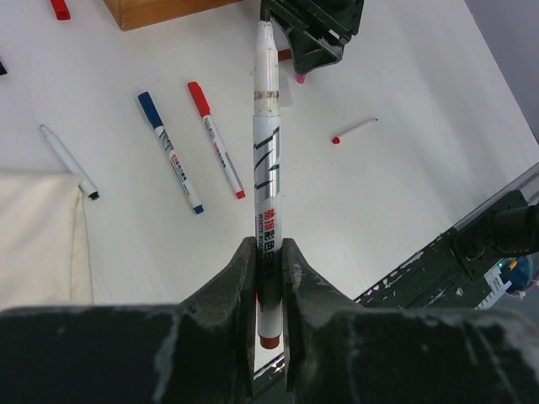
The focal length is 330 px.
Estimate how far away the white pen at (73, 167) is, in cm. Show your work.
True size ≈ 8.5 cm
Endpoints: (41, 125), (96, 198)
Apparent size = sqrt((96 - 41)^2 + (198 - 125)^2) = 91 px
Distance from the camera = focal length * true size / apparent size = 330 * 8.5 / 91 = 30.8 cm
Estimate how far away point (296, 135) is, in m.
0.411
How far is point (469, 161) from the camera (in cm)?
53.0
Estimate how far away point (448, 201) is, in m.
0.492
